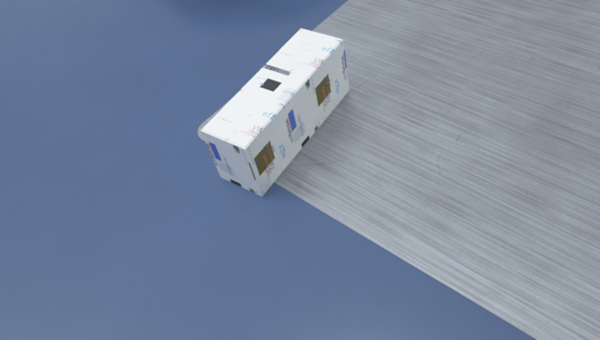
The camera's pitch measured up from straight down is 41 deg.
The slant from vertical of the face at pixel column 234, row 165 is 0 deg.
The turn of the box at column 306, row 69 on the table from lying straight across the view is 56 deg.
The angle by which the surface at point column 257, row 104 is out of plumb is 90 deg.
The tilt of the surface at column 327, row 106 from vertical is 0 deg.
